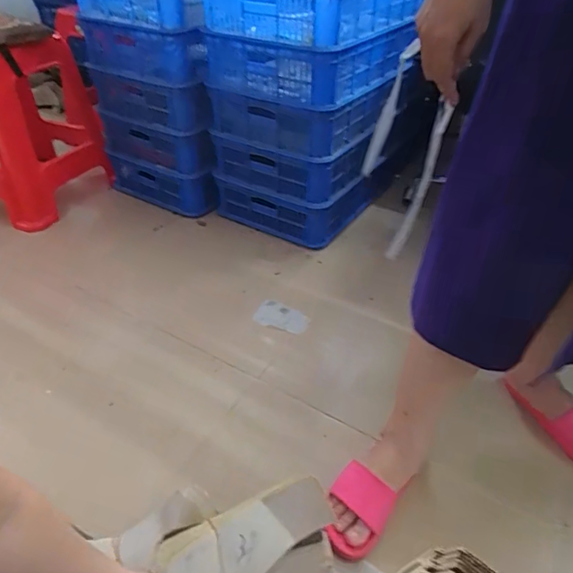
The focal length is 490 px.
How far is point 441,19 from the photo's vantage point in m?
0.519

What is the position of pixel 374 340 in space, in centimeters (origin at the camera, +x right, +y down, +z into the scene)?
(20.6, 12.4, 114.3)

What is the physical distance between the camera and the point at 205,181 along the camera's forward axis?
1.471m

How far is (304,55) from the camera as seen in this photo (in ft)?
3.691

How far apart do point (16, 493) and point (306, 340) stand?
2.637 feet

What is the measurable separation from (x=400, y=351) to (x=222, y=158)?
743 millimetres

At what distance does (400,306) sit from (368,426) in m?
0.356

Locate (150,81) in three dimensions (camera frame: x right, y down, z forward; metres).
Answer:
(-0.388, -0.587, 1.364)

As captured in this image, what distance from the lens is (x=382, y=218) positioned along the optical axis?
1.550 m

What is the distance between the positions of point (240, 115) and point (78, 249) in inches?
25.20

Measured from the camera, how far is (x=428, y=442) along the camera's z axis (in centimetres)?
80.4

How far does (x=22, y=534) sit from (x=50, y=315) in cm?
90.0

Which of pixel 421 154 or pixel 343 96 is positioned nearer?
pixel 343 96

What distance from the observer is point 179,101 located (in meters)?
1.363

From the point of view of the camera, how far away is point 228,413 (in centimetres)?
97.4

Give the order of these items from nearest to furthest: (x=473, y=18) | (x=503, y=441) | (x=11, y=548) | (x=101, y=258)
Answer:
(x=11, y=548), (x=473, y=18), (x=503, y=441), (x=101, y=258)

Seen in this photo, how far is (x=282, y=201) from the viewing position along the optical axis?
4.445 feet

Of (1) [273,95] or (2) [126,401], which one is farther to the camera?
(1) [273,95]

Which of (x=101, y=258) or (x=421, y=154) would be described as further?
(x=421, y=154)

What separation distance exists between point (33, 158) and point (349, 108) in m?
0.935

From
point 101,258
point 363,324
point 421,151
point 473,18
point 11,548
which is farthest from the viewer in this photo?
point 421,151

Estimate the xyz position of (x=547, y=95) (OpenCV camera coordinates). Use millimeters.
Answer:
(380, -278, 685)

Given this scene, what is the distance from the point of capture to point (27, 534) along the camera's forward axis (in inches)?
16.07
